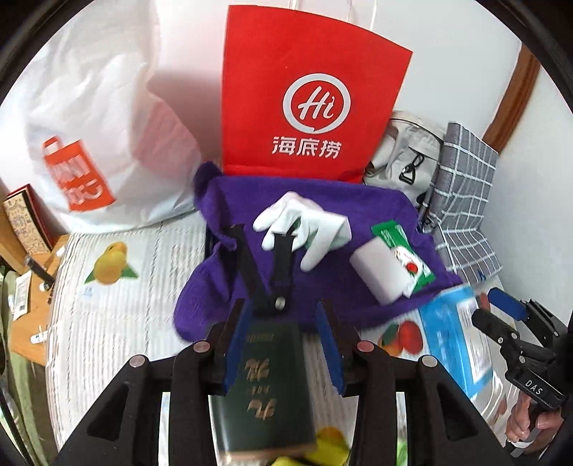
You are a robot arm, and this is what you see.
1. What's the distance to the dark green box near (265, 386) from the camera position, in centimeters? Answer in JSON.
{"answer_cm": 14}
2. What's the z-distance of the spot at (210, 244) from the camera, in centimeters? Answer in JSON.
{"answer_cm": 25}
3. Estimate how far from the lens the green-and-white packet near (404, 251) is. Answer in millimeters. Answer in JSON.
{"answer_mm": 294}
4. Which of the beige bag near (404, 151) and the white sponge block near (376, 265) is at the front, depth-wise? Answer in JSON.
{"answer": "white sponge block"}
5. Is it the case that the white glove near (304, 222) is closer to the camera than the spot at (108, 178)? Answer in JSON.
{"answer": false}
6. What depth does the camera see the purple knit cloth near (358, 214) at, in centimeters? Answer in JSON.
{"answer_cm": 34}
